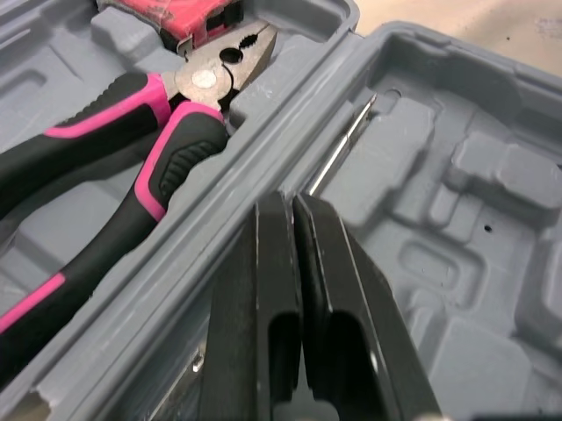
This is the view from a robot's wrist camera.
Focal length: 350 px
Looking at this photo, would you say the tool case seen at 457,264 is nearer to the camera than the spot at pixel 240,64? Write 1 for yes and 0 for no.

1

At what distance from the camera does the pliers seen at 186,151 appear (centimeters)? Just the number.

11.0

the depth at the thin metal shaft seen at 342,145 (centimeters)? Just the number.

12.2

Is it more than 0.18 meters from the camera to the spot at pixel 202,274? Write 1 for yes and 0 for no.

0

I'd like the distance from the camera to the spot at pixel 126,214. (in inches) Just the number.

3.8

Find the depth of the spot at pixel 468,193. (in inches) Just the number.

4.7

